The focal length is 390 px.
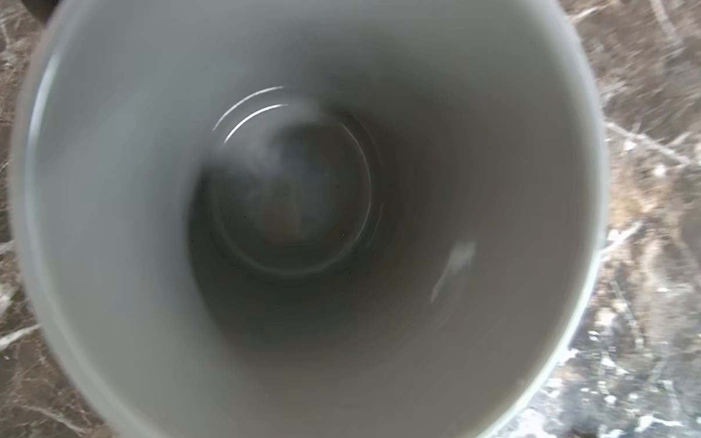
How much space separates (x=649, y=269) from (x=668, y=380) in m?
0.065

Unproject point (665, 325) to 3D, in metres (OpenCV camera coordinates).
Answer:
(0.201, 0.063, 0.274)

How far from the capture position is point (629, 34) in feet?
0.986

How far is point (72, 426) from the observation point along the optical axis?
18.2 cm

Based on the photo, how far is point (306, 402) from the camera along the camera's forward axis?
74 millimetres

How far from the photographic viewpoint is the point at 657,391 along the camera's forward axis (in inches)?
10.47

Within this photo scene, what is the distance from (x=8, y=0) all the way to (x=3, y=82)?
0.046 meters

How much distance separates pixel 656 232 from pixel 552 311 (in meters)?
0.280

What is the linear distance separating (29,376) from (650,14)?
458 millimetres

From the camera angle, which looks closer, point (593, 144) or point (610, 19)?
point (593, 144)

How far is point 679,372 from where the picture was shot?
0.272 meters

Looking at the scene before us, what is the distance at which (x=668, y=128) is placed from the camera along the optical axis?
0.297m

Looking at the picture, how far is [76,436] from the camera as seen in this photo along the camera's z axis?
0.598ft

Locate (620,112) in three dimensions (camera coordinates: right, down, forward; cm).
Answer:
(18.8, -7.1, 28.9)

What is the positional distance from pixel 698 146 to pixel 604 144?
0.324 meters

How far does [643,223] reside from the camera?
280 mm

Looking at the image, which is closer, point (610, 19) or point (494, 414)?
point (494, 414)

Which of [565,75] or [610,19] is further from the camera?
[610,19]

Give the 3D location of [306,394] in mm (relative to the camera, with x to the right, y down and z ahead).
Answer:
(-9, 32, 77)

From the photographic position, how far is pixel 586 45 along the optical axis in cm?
29.0

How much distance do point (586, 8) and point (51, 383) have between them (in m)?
0.403
